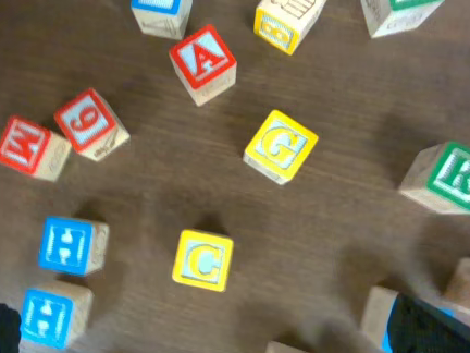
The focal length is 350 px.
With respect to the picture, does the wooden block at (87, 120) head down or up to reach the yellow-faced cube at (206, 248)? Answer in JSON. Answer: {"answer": "down"}
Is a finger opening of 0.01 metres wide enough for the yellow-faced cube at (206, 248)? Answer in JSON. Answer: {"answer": false}
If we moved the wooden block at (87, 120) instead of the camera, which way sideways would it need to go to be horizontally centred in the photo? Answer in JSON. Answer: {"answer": "right"}
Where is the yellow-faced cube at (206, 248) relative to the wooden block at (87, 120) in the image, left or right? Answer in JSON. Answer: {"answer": "right"}
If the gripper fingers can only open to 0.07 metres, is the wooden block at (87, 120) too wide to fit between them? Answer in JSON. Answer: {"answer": false}
